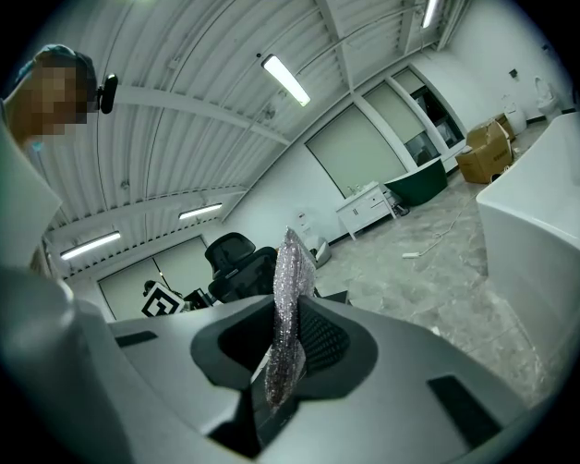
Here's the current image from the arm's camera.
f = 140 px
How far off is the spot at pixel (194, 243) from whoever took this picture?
Approximately 4.22 metres
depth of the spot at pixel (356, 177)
Approximately 2.99 metres
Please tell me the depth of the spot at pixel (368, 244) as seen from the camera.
Approximately 2.26 metres
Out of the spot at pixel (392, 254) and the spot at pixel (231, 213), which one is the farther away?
The spot at pixel (231, 213)
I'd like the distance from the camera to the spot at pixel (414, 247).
Approximately 1.34 metres
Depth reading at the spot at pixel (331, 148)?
Approximately 3.02 metres
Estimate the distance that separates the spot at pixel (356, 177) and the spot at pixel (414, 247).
Approximately 2.21 metres
